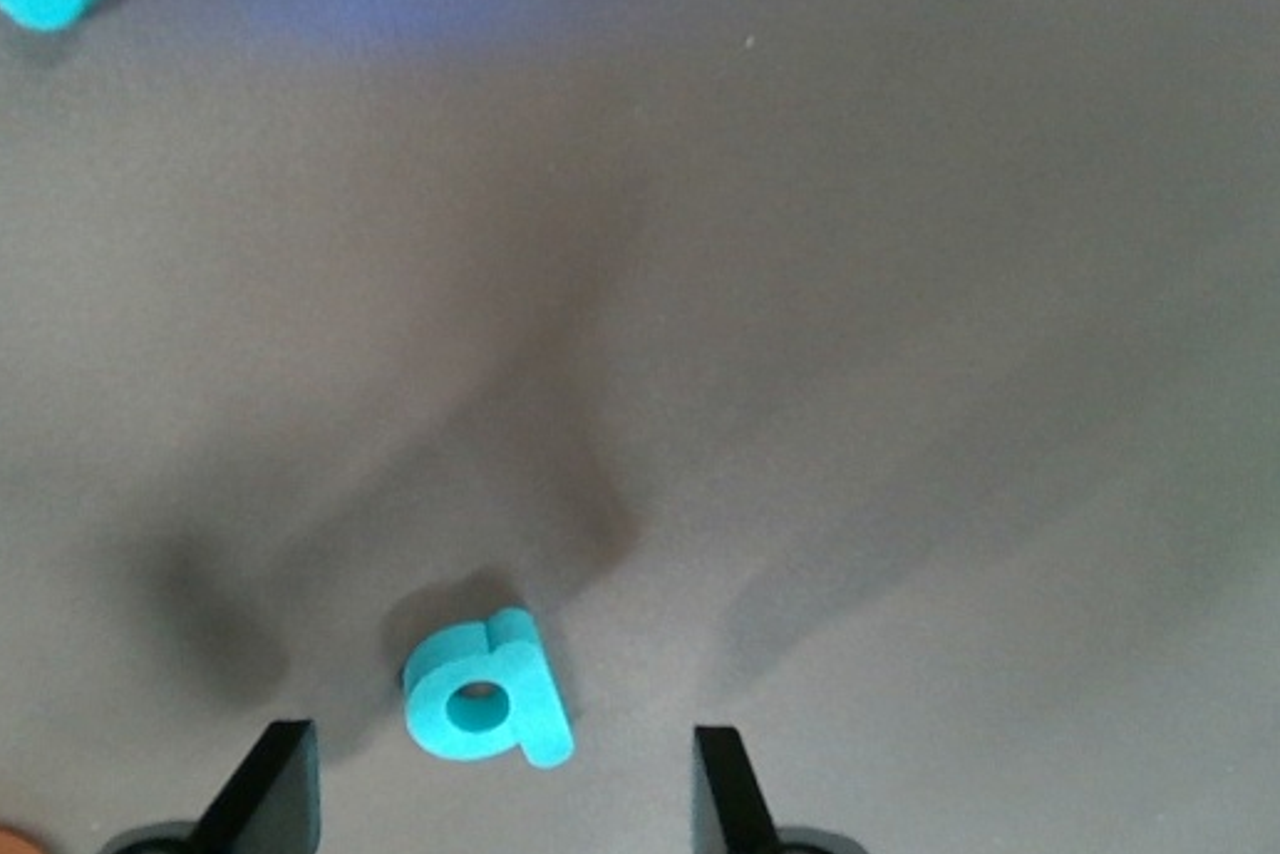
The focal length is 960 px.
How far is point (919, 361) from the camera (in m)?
0.15
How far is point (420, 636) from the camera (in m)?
0.16
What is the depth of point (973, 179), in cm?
13.7
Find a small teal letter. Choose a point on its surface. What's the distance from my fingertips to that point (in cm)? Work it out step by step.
Where the fingertips would meet: pixel (510, 770), depth ~ 16.4 cm
Small teal letter: pixel (482, 696), depth ~ 16.5 cm
Forward = object depth - fingertip depth = 16.5 - 16.4 = 0.1 cm
Right of the fingertips ~ -0.5 cm
Down from the fingertips ~ -1.2 cm
Straight-line distance = sqrt(forward**2 + right**2 + down**2) = sqrt(0.1**2 + (-0.5)**2 + (-1.2)**2) = 1.3 cm
